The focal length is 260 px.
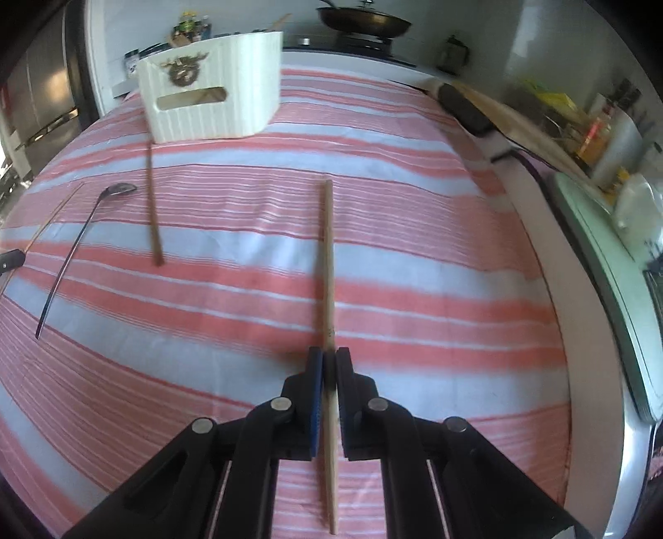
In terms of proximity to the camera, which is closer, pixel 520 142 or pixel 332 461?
pixel 332 461

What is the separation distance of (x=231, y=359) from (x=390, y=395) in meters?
0.084

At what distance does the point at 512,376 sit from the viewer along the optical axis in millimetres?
126

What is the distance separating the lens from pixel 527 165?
0.577ft

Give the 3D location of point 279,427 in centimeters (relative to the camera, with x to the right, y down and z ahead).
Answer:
(-1.4, 4.1, 6.6)

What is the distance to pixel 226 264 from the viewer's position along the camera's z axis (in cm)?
15.2

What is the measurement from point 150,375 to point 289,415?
9.6 cm

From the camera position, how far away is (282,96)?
1.056 ft

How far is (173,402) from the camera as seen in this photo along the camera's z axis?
10.5cm

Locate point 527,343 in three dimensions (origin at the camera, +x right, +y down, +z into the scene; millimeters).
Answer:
(140, 40, 136)

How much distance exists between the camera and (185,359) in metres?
0.118

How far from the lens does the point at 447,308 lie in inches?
5.94

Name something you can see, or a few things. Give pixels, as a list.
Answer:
- cutting board [517,120]
- wok [362,18]
- spoon [72,248]

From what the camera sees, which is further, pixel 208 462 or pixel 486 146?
pixel 486 146

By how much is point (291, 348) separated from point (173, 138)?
0.953ft

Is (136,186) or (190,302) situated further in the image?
(136,186)

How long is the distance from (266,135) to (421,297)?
236 millimetres

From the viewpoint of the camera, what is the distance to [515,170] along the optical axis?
198 millimetres
